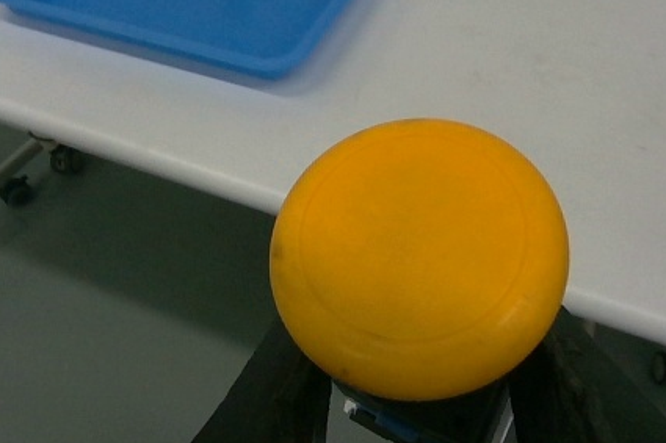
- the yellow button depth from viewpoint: 7.2 cm
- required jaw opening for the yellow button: 3.5 cm
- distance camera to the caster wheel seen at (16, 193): 130.1 cm
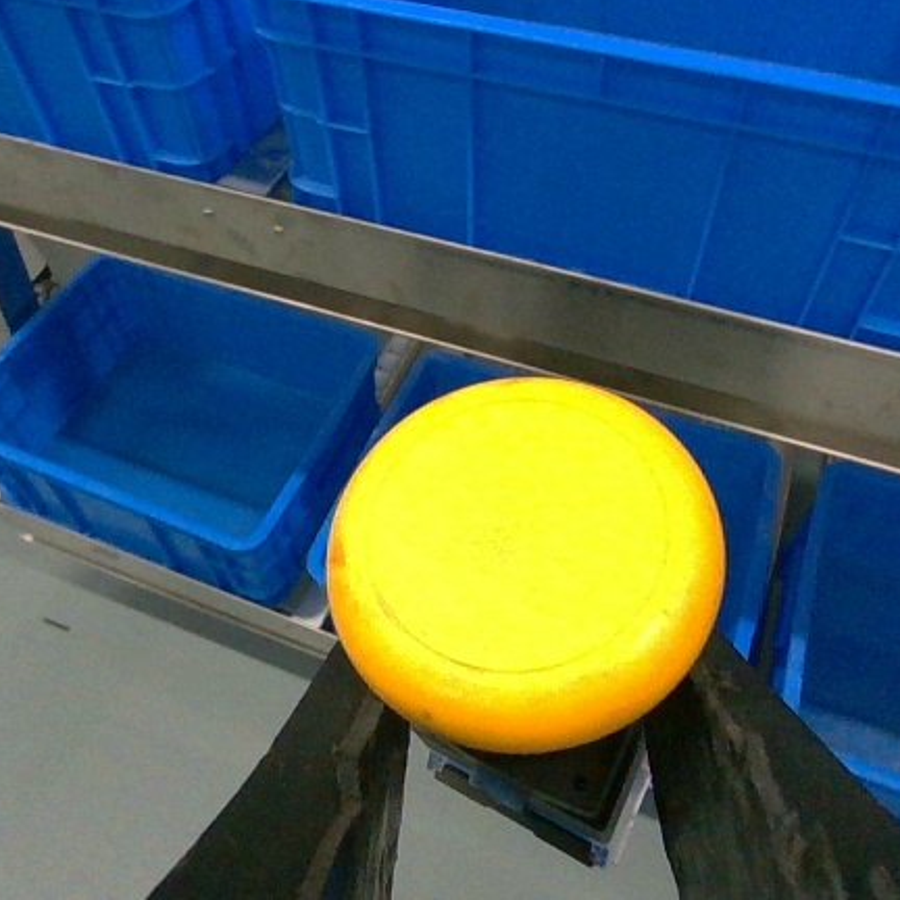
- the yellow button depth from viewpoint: 7.5 cm
